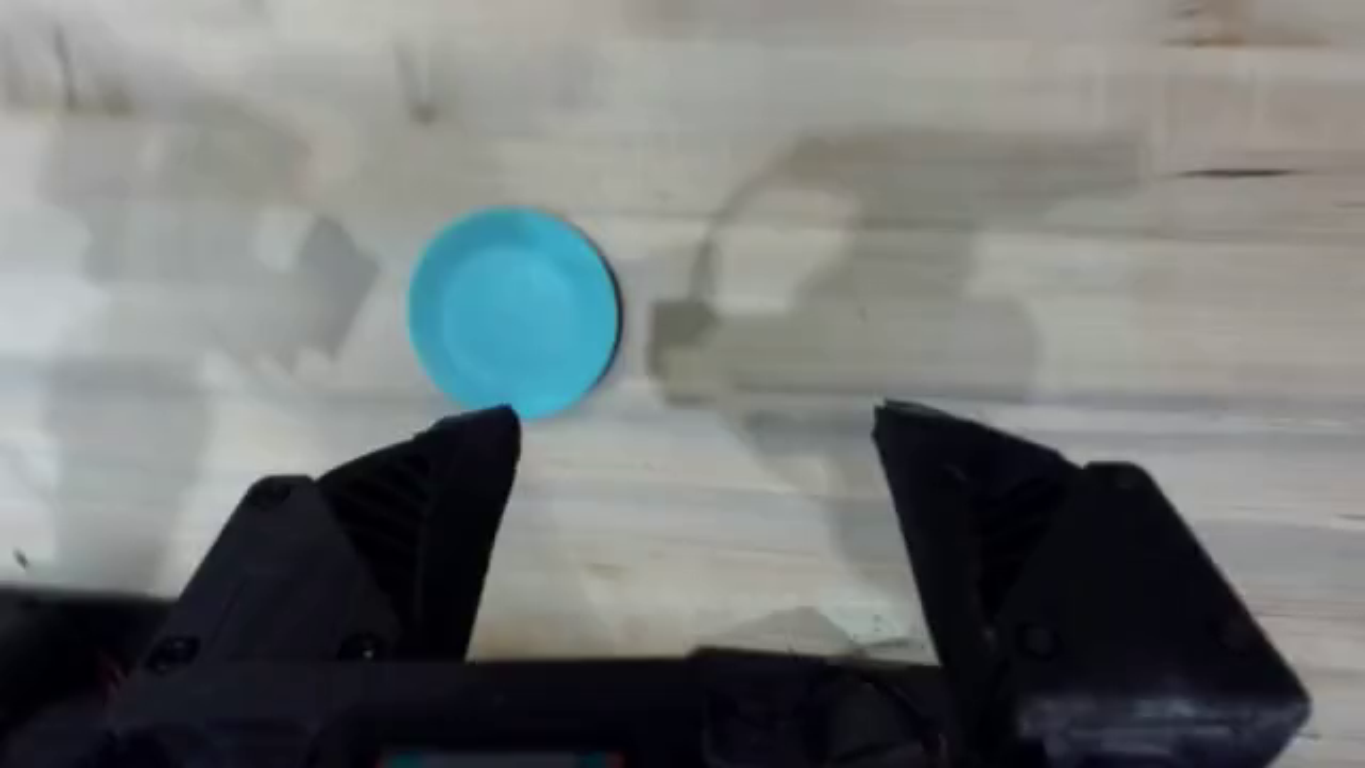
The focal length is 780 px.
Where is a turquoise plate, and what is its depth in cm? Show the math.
Location: (515, 310)
Edge pixels: (408, 312), (621, 312)
Span in pixels = 621 - 408 = 213 px
Actual span ≈ 11.7 cm
Distance = focal length × actual span / span in pixels = 780 × 11.7 / 213 = 42.8 cm
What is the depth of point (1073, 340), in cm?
40.0
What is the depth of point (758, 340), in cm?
41.4
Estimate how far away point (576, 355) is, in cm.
41.9
